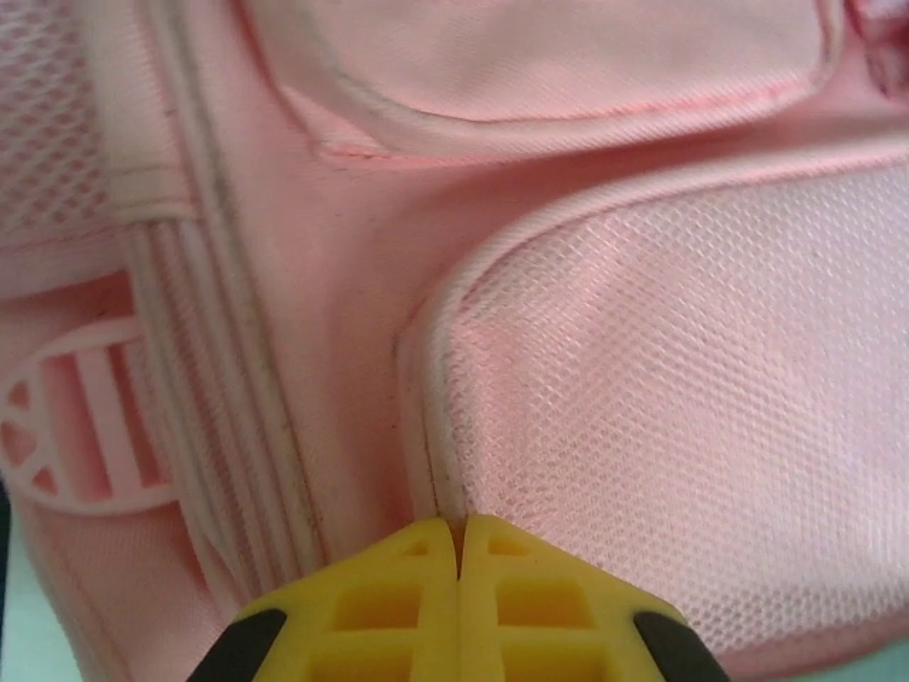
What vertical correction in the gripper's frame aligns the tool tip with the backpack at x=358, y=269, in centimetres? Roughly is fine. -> Up 4 cm.
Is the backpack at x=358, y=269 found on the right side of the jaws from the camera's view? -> Nope.
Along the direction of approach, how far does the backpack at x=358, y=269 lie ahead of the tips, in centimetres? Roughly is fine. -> About 3 cm.
